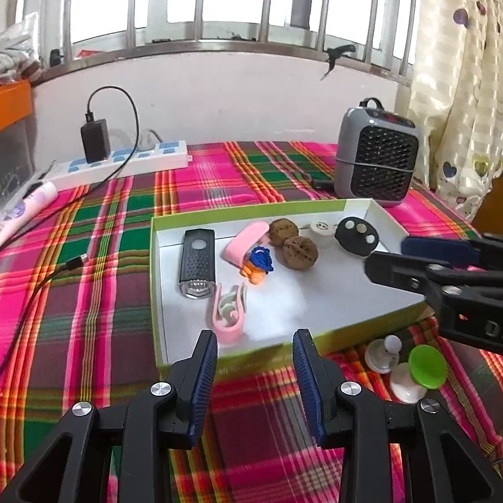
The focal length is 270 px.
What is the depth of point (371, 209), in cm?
28.4
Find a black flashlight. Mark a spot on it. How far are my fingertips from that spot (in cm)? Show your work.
Where the fingertips would meet: at (253, 338), depth ≈ 13.1 cm
Black flashlight: at (197, 261), depth ≈ 20.3 cm
Ahead = object depth − fingertip depth = 20.3 − 13.1 = 7.2 cm
Right of the fingertips ≈ -4.3 cm
Down from the fingertips ≈ -4.0 cm
Straight-line distance = √(ahead² + right² + down²) = √(7.2² + (-4.3)² + (-4.0)²) = 9.3 cm
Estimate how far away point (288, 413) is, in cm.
14.7
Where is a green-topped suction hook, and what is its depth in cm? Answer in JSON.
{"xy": [427, 367], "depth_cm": 14.0}
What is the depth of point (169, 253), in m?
0.24
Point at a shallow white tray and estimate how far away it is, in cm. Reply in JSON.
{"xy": [341, 295], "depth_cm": 21.9}
